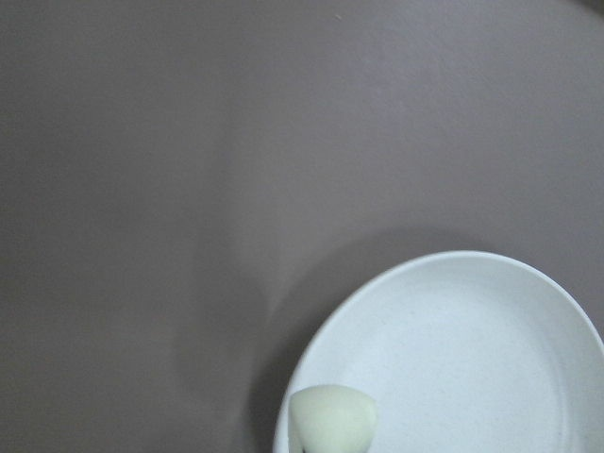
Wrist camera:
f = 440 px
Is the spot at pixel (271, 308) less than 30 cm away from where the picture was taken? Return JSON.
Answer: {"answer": true}
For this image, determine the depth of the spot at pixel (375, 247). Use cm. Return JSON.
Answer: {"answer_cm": 23.4}
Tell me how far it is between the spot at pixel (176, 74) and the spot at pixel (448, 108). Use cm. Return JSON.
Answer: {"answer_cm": 15.1}
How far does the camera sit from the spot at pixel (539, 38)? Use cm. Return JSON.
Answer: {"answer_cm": 27.5}
